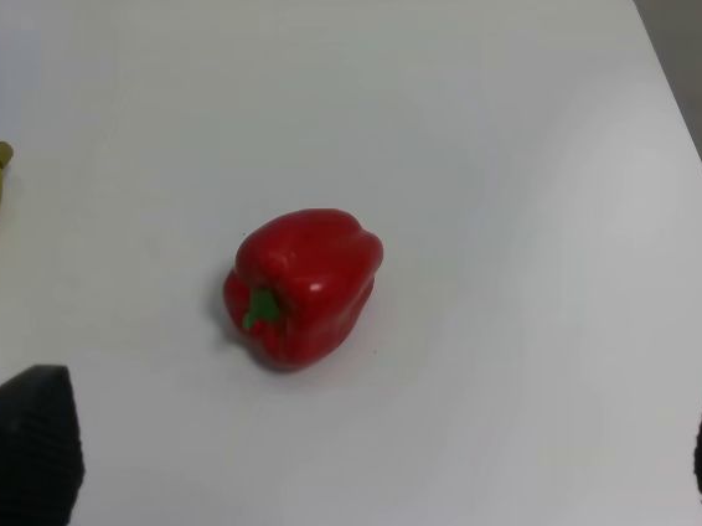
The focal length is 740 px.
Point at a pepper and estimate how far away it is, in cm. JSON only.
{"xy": [299, 280], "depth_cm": 37.3}
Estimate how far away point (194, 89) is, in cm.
58.3
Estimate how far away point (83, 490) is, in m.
0.37
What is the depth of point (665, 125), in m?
0.56
